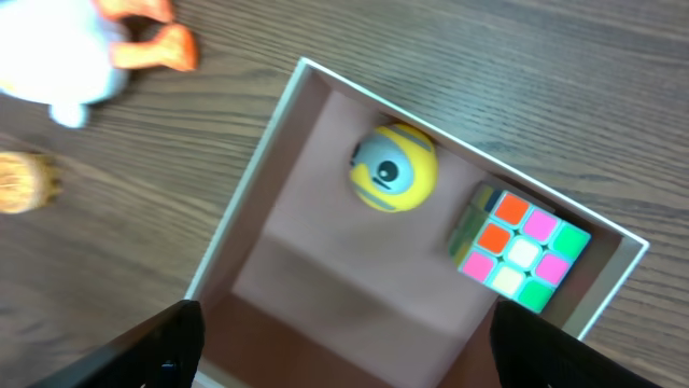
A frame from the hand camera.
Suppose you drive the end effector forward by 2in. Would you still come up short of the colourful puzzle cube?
Yes
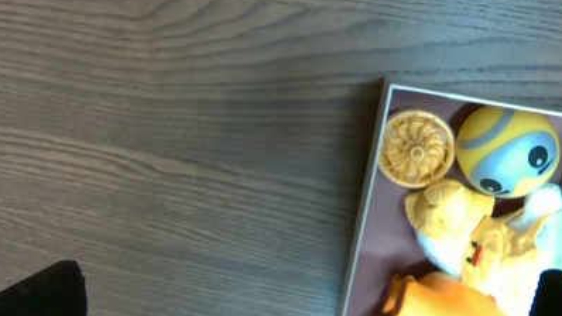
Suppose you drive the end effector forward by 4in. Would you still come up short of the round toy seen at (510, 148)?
Yes
